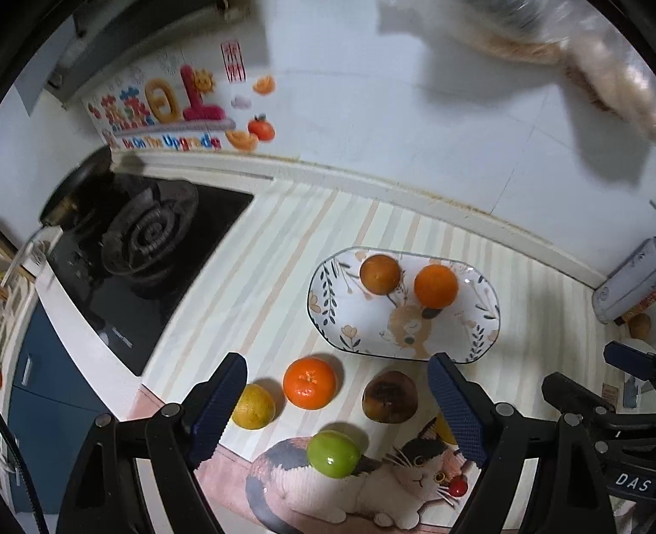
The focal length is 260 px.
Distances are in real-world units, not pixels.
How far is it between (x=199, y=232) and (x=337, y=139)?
0.305 meters

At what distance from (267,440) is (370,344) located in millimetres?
187

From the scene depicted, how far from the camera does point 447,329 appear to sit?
13.27 inches

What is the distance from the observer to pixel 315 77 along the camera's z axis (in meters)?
0.325

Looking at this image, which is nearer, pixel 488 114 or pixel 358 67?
pixel 488 114

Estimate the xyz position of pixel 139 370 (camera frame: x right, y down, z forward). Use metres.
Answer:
(-0.310, 0.162, 0.325)

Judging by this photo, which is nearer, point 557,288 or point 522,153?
point 522,153

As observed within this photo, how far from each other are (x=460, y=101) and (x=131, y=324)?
627 mm

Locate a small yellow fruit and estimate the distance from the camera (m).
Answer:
(253,406), 0.260 m

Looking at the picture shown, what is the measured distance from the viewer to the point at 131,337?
1.168ft

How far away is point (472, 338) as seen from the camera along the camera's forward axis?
32.3 centimetres

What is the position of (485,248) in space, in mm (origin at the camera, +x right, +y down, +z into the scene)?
(282, -37, 416)

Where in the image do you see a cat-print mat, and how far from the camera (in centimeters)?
[376,484], 24.0 centimeters

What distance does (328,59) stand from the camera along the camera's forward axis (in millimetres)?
292

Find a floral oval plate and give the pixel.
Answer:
(346,329)

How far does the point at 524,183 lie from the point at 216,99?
0.572 m

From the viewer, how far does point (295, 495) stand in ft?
0.775

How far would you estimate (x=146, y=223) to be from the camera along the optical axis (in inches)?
18.40

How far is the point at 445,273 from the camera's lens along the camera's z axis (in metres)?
0.329

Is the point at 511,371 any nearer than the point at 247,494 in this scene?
No

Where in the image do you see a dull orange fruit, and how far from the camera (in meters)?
(380, 275), 0.335 meters

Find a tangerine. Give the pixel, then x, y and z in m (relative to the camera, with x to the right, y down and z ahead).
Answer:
[309, 383], at (-0.021, 0.129, 0.273)

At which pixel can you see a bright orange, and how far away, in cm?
(436, 286), 32.5 cm
